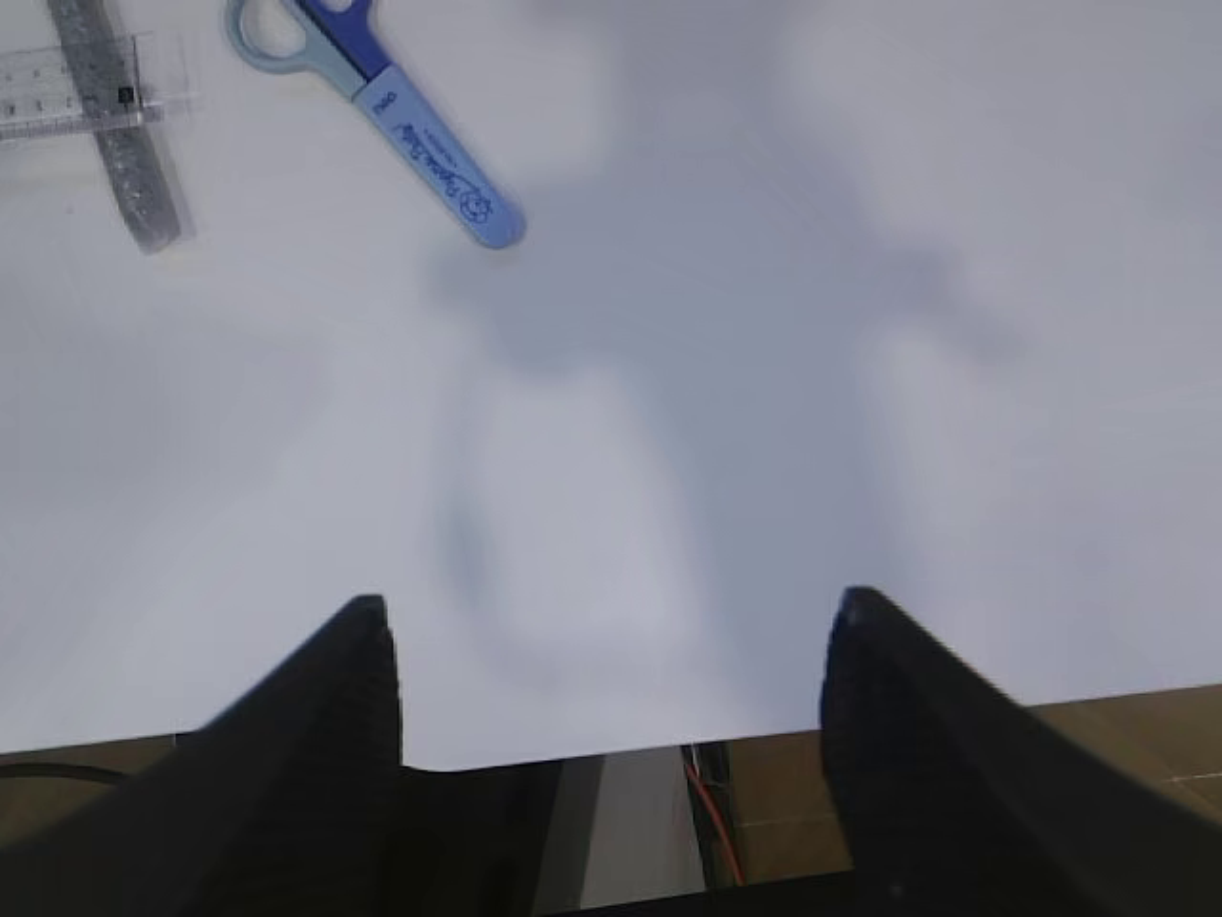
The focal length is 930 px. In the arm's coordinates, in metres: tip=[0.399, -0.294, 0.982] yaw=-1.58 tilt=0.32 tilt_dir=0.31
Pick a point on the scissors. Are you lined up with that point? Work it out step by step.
Scissors: pixel (340, 52)
Spot straight below the gripper: (654, 426)
Gap right in the picture ≈ -0.104 m
Gap up in the picture ≈ 0.123 m
Picture right, in the arm's axes = (cos(yaw), sin(yaw)) = (cos(-1.58), sin(-1.58)) = (-0.009, -1.000)
Picture up, in the arm's axes = (-sin(yaw), cos(yaw)) = (1.000, -0.009)
Move = gap right × picture right + gap up × picture up = -0.104 × (-0.009, -1.000) + 0.123 × (1.000, -0.009) = (0.124, 0.103) m
Goal = tip + move = (0.399, -0.294) + (0.124, 0.103) = (0.523, -0.191) m
Length of the move = √(0.124² + 0.103²) = 0.161 m
Lined up (within 0.02 m)? 0.161 ≥ 0.02, so no
